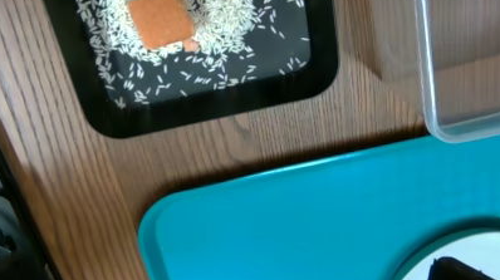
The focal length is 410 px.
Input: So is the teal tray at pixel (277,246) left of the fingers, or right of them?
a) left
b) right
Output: b
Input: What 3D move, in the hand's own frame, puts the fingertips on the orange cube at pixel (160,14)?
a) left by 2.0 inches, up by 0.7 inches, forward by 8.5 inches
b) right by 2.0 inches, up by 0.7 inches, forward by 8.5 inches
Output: a
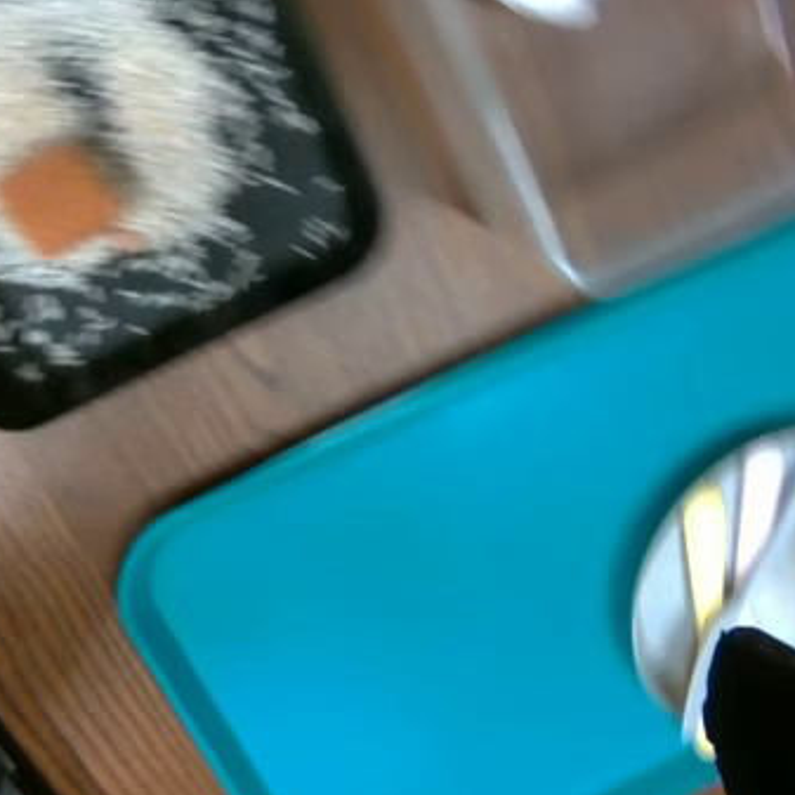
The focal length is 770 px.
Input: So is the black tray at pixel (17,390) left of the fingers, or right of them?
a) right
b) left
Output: b
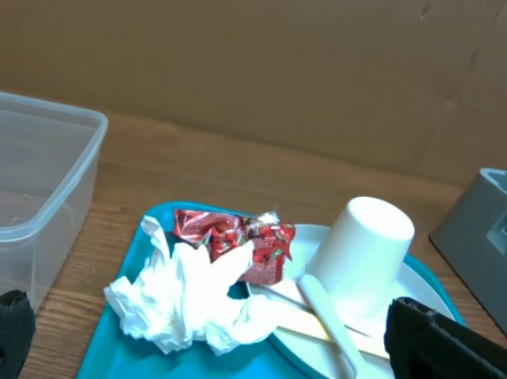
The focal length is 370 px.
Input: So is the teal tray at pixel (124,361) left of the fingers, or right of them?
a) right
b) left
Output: b
